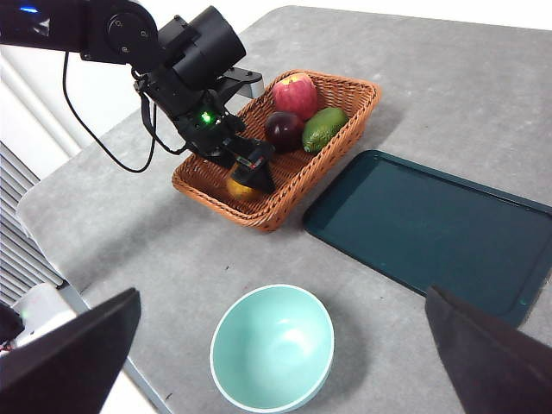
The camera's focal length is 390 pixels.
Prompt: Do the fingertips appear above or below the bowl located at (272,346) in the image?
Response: The fingertips appear above the bowl located at (272,346) in the image.

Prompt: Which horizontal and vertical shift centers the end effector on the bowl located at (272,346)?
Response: Slide 0.012 metres to the left and 0.216 metres down.

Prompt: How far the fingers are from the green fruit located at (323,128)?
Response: 0.444 metres.

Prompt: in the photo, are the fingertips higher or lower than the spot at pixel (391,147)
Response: In the photo, the fingertips appear lower than the spot at pixel (391,147).

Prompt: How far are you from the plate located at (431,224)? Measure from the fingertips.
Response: 0.377 metres from the fingertips.

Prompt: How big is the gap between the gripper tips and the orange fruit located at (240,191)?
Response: Approximately 0.423 metres.

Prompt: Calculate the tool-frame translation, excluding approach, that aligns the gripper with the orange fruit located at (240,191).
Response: In the gripper's own frame, pointing the fingers straight at the orange fruit located at (240,191) calls for a shift of 0.060 metres to the left and 0.104 metres down.

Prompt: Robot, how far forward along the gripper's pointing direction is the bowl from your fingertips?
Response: 0.226 metres forward.

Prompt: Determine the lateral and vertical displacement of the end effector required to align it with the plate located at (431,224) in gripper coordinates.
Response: The alignment correction needed for the plate located at (431,224) in the tool frame is 0.174 metres to the right and 0.115 metres down.

